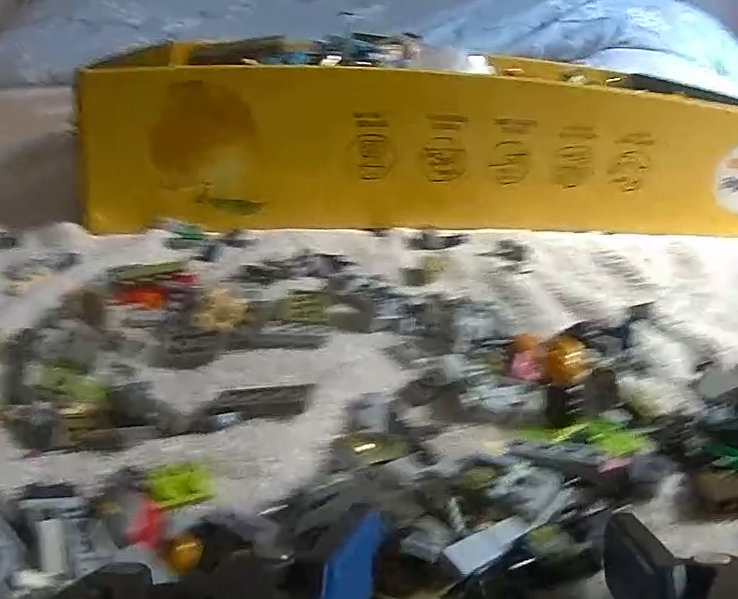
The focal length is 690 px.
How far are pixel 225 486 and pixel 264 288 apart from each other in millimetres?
133

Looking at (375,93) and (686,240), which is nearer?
(375,93)

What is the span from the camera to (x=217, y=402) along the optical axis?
0.692ft

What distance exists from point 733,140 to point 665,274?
13.9cm

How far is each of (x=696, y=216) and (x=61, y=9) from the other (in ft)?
5.261

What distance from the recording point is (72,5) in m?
1.504

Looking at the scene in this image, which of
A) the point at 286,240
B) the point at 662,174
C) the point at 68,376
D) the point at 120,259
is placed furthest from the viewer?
the point at 662,174

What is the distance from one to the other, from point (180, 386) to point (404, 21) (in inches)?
54.56

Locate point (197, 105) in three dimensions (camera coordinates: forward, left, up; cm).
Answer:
(35.8, 9.5, 10.5)

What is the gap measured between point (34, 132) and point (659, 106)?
768 mm

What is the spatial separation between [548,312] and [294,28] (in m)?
1.383

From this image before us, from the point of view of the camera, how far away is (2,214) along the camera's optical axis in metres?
0.403

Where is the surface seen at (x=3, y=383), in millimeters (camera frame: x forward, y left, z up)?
(220, 131, -26)

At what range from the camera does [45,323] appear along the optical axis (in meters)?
0.256

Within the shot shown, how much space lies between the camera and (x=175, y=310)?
0.273 meters

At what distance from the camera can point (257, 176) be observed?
381 mm

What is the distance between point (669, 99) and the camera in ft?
1.276

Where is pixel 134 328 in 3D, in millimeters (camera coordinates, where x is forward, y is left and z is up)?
(263, 93, -10)

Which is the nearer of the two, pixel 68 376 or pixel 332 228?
pixel 68 376

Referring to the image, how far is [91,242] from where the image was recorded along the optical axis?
35.1 cm

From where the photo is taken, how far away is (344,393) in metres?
0.226

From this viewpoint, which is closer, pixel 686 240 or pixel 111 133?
pixel 111 133

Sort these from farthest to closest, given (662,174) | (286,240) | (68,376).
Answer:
1. (662,174)
2. (286,240)
3. (68,376)
